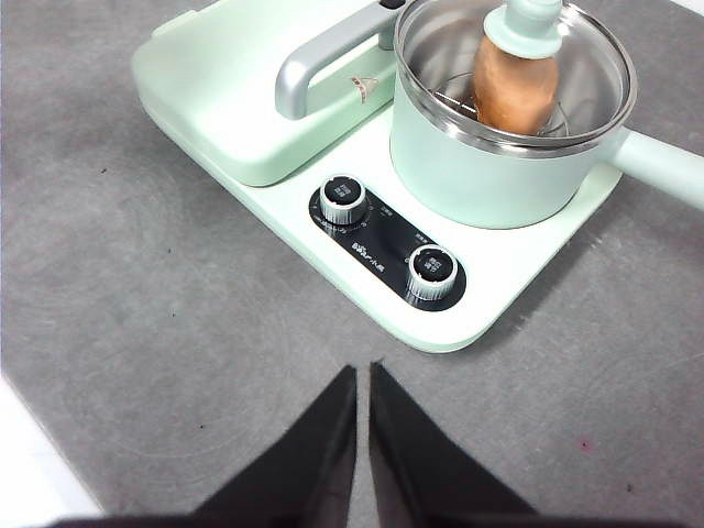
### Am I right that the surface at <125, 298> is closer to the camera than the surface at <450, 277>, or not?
No.

